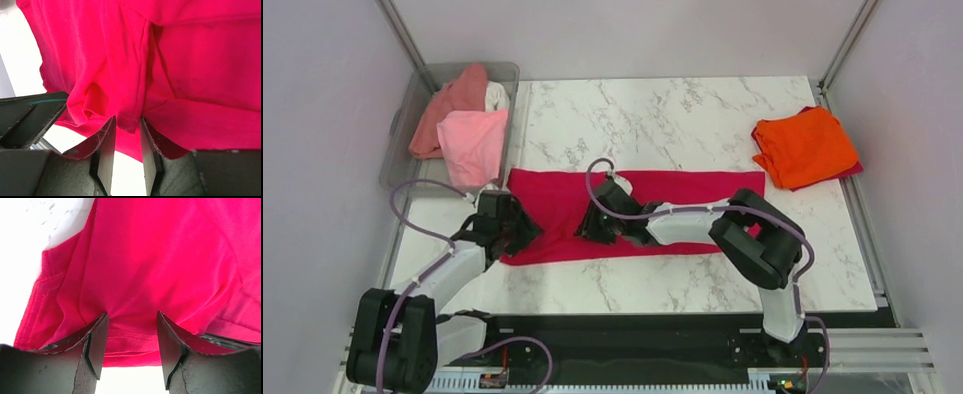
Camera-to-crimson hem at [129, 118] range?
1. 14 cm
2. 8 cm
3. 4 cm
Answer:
1.
